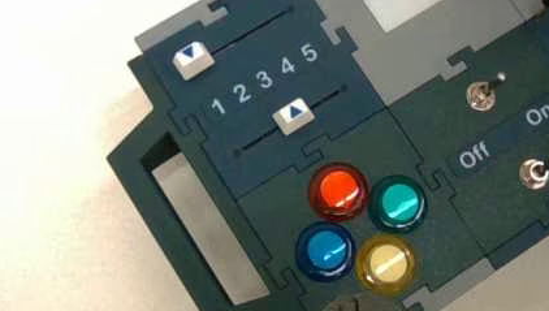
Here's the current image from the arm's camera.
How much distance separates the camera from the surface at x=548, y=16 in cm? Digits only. 33.0
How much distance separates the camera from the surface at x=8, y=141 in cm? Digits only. 40.6
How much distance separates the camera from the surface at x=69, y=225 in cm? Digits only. 39.1
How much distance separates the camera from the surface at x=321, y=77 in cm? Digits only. 32.4
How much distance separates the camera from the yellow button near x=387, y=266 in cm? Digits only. 29.0
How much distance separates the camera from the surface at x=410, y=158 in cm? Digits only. 31.1
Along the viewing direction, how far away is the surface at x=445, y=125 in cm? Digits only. 31.5
